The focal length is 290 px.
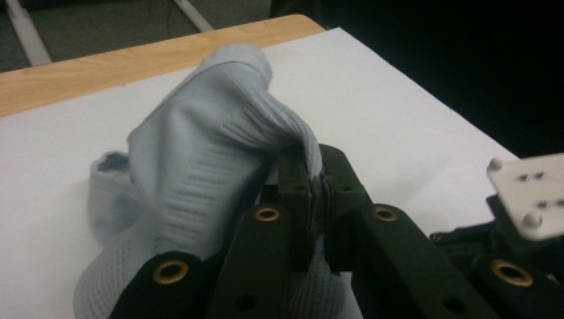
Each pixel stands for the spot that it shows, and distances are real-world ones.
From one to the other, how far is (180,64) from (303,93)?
18.3 centimetres

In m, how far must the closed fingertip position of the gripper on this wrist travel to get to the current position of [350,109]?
0.312

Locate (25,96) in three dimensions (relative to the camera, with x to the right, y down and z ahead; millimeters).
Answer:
(-289, -72, 323)

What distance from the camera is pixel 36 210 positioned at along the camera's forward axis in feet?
0.767

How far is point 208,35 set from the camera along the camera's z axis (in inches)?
18.74

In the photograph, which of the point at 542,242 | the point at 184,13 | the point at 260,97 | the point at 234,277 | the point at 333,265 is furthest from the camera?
the point at 184,13

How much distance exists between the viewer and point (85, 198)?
24.9 cm

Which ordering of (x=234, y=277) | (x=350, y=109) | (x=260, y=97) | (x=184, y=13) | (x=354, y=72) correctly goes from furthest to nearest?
1. (x=184, y=13)
2. (x=354, y=72)
3. (x=350, y=109)
4. (x=260, y=97)
5. (x=234, y=277)

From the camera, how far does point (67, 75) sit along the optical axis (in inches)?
14.00

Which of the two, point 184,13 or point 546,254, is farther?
point 184,13

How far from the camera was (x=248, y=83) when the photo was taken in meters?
0.108

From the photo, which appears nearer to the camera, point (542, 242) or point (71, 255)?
point (542, 242)

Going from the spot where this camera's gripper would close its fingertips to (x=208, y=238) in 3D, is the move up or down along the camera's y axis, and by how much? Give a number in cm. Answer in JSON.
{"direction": "down", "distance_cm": 2.2}

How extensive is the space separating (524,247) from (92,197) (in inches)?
11.78

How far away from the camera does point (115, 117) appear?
1.011 feet

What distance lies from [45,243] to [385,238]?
0.862ft

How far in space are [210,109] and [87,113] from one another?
0.875 feet

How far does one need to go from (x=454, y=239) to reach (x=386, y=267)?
0.183 m

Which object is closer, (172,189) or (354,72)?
(172,189)

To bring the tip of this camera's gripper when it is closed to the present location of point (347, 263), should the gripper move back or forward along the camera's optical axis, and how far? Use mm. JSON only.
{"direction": "back", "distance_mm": 34}

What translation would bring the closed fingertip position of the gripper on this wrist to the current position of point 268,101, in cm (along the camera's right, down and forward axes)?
(-1.5, -2.8, -1.1)

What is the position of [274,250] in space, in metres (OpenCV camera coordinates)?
(-0.002, 0.019, 0.060)

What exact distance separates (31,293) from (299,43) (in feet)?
1.490

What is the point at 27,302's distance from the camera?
0.197 meters

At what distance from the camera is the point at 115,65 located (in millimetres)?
384

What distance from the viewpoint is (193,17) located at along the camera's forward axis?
5.266ft

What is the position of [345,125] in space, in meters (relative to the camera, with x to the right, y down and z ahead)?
(0.083, -0.045, 0.380)
